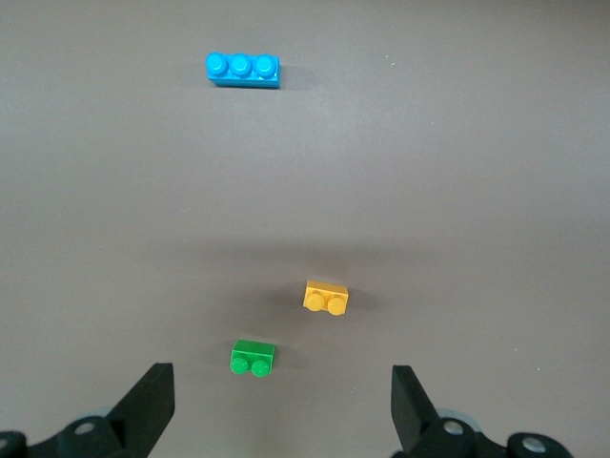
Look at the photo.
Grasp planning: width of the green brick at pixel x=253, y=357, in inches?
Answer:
about 2.4 in
